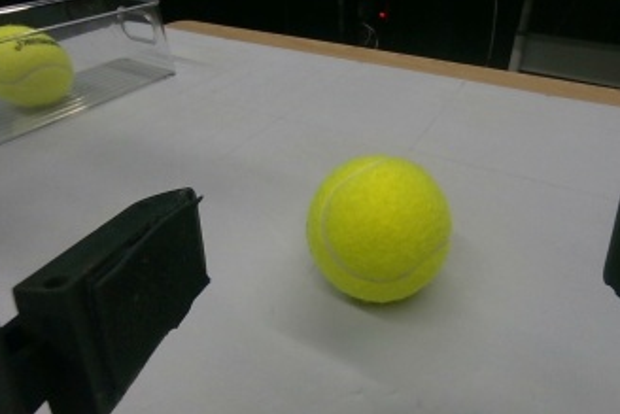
Operator: What's the grasp width for the ball?
Robot: 61 millimeters
Operator: In this picture, how far from the camera is the ball?
Robot: 159 millimeters
